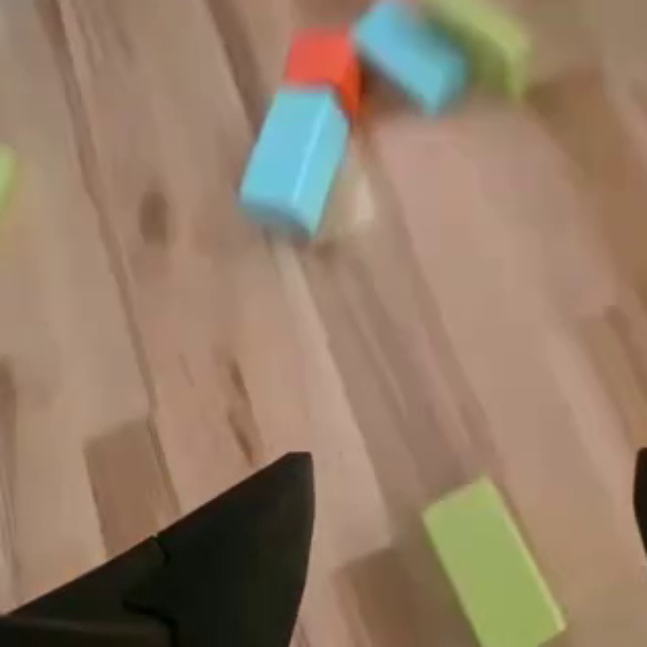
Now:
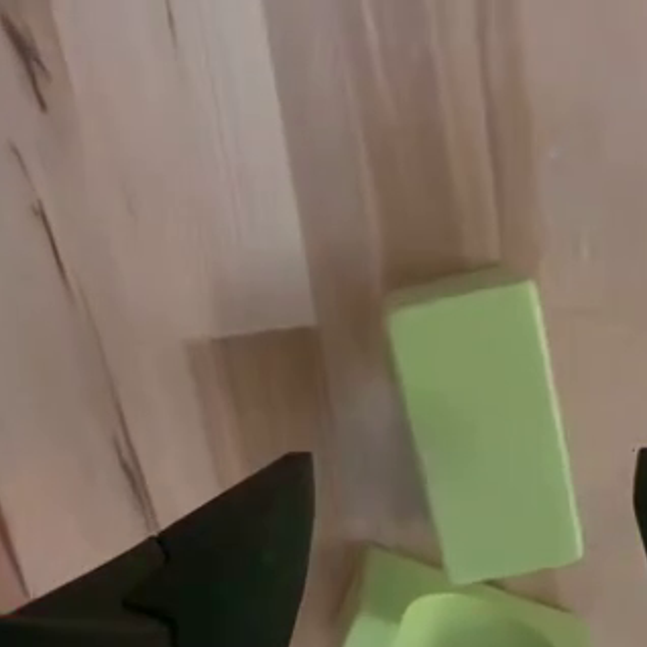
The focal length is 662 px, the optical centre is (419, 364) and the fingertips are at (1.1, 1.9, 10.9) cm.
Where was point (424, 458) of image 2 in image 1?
[460, 592]
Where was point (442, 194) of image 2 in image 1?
[444, 449]
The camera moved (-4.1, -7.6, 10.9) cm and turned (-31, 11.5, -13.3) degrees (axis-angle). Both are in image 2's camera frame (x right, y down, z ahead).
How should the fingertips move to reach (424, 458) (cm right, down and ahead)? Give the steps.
Match in image 1: (460, 592)
Lens distortion: small
Without the rotation = (460, 592) rotated by (31, -11.5, 13.3) degrees = (315, 213)
Disparity in y = 213 - 458 = -245 px
Pixels from centre = 213 - 364 = -151 px
Depth = (focal length * move down - pixels from centre * move ahead) / disparity = (662 * (-7.6) - (-151) * 10.9) / (-245) = (-5031.2 - (-1645.9)) / (-245) = -3385.3 / (-245) = 13.8 cm
Right of the camera = (x - centre x) * depth / focal length = (424 - 419) * 13.8 / 662 = 0.1 cm
Down from the camera = (y - centre y) * depth / focal length = (458 - 364) * 13.8 / 662 = 2.0 cm
Offset = (right, down, depth) - fingertips = (0.1, 2.0, 13.8) - (1.1, 1.9, 10.9) = (-1.0, 0.1, 2.9) cm
Would closing now pinch that exact spot? no
